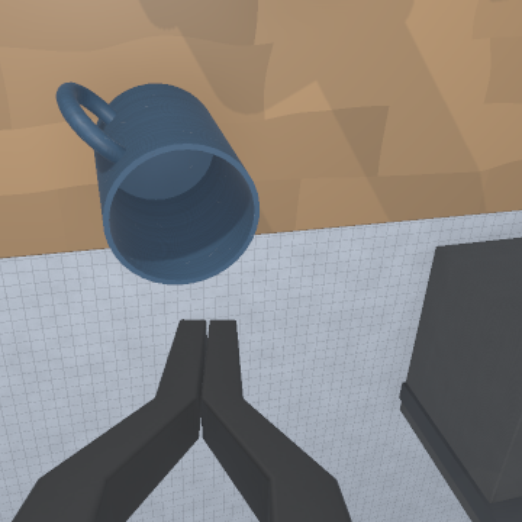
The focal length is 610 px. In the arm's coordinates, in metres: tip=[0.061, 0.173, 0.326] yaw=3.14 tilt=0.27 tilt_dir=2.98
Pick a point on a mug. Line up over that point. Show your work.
Mug: pixel (168, 193)
Where the gripper would land: (116, 55)
Error right in the image ≈ 0.024 m
Error up in the image ≈ -0.092 m
Image right, in the arm's axes = (cos(yaw), sin(yaw)) = (cos(3.14), sin(3.14)) = (-1.000, 0.002)
Image up, in the arm's axes = (-sin(yaw), cos(yaw)) = (-0.002, -1.000)
Move = error right · image right + error up · image up = 0.024 · (-1.000, 0.002) + (-0.092) · (-0.002, -1.000) = (-0.024, 0.092) m
New position = tip + move = (0.061, 0.173) + (-0.024, 0.092) = (0.037, 0.265) m
Length of the move = √((-0.024)² + 0.092²) = 0.095 m
Lined up already (within 0.02 m)? 0.095 ≥ 0.02, so no
